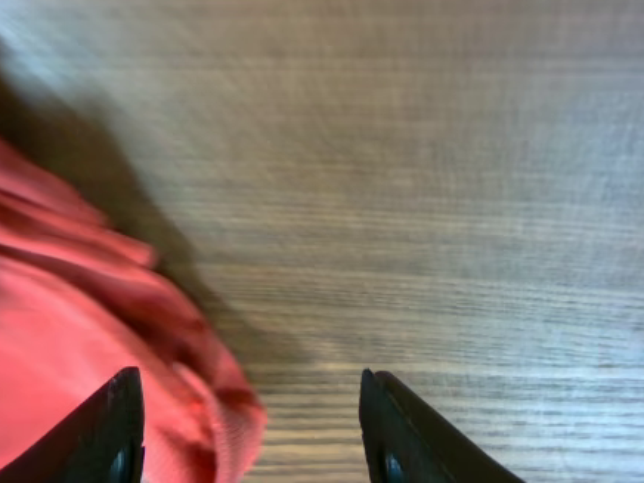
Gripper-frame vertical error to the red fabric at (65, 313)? It's 2.1 cm down.
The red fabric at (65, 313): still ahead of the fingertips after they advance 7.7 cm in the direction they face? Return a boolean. False
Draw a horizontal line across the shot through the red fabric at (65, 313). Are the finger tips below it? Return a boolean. True.
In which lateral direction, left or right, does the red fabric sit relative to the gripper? Left, I think.
